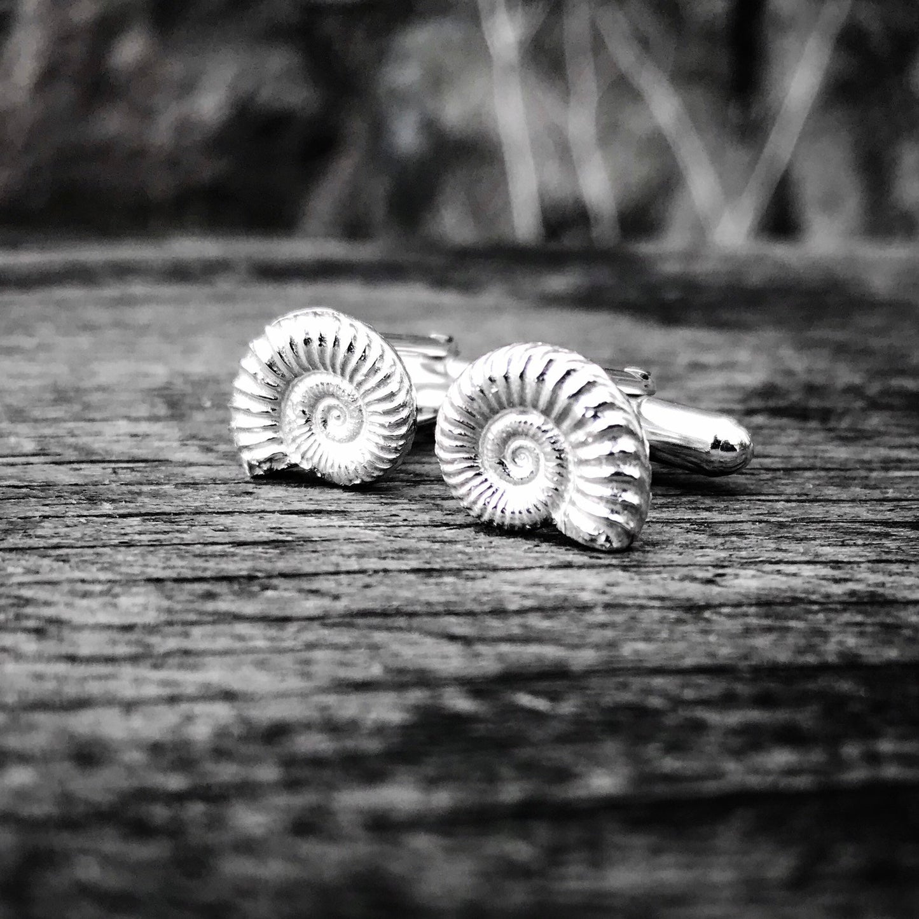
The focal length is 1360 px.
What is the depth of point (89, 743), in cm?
7.5
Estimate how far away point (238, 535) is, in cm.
9.6
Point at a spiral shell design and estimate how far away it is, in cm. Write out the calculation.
Pixel: (545, 446)
Endpoints: (453, 385), (646, 512)
Span in the image = √((646 - 453)² + (512 - 385)²) = 231 px
Real span ≈ 1.6 cm
Depth = focal length × real span / span in the image = 1360 × 1.6 / 231 = 9.4 cm
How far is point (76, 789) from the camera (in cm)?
7.3
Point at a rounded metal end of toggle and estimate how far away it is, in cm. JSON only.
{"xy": [695, 437], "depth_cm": 10.4}
